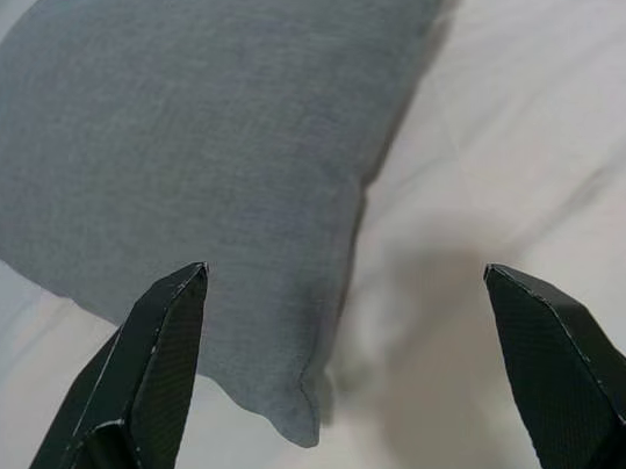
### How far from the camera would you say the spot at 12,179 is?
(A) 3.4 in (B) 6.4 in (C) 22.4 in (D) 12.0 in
(D)

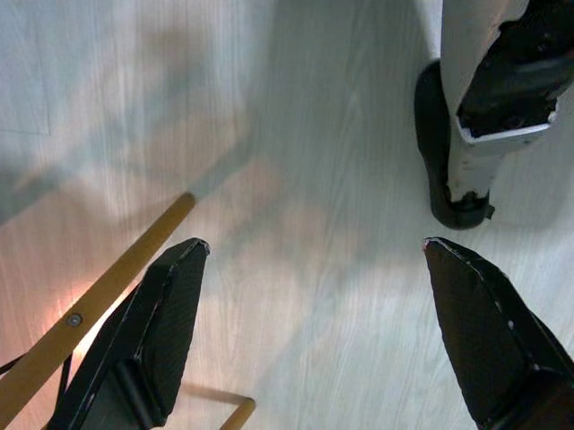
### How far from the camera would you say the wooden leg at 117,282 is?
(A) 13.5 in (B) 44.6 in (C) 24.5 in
(A)

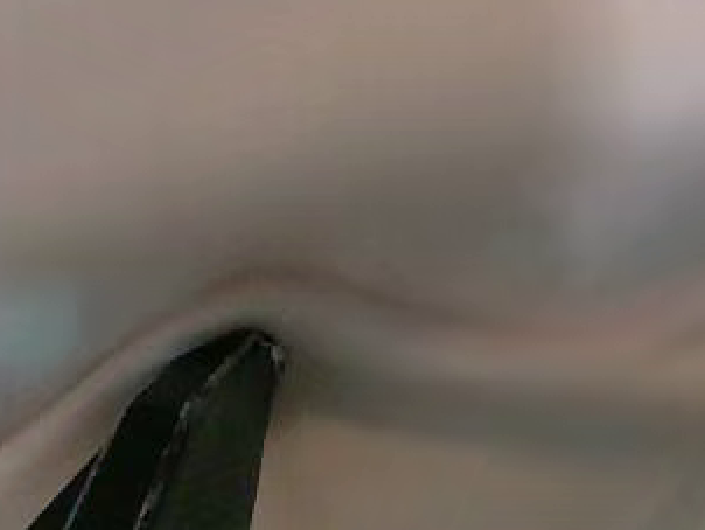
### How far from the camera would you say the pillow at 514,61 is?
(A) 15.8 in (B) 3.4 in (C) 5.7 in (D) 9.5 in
(B)

